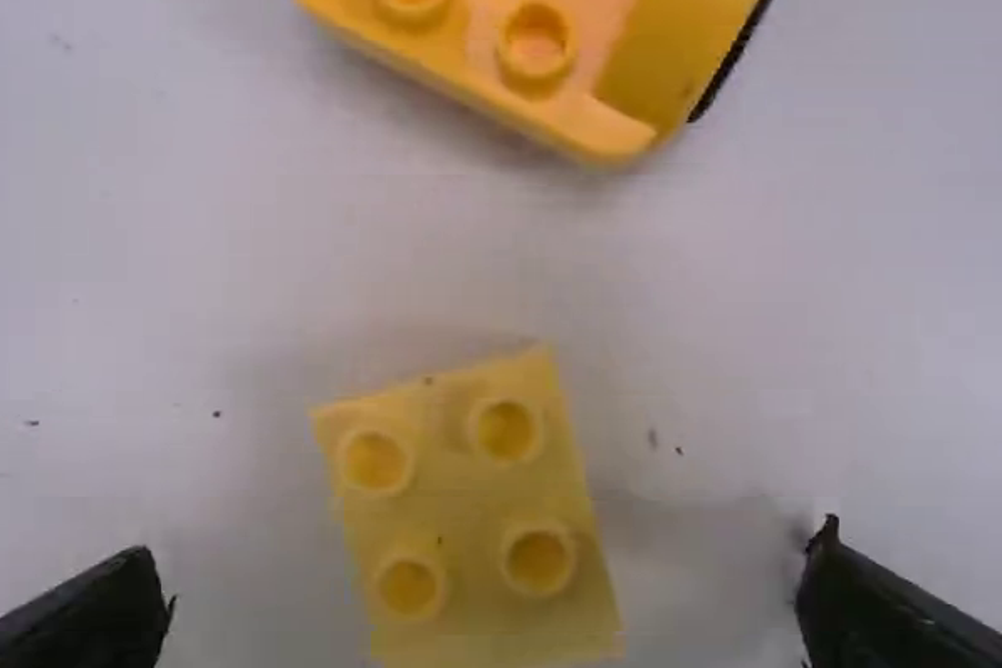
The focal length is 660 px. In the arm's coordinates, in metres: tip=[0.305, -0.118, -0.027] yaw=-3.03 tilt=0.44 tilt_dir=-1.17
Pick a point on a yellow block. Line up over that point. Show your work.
Yellow block: pixel (462, 499)
Where the gripper would land: (482, 579)
Gap right in the picture: about -0.001 m
Gap up in the picture: about 0.015 m
Picture right, in the arm's axes = (cos(yaw), sin(yaw)) = (cos(-3.03), sin(-3.03)) = (-0.994, -0.111)
Picture up, in the arm's axes = (-sin(yaw), cos(yaw)) = (0.111, -0.994)
Move = gap right * picture right + gap up * picture up = -0.001 * (-0.994, -0.111) + 0.015 * (0.111, -0.994) = (0.003, -0.015) m
Target = tip + move = (0.305, -0.118) + (0.003, -0.015) = (0.308, -0.133) m
Length of the move = sqrt(0.003^2 + (-0.015)^2) = 0.015 m
Lined up already (within 0.02 m)? 0.015 < 0.02, so yes
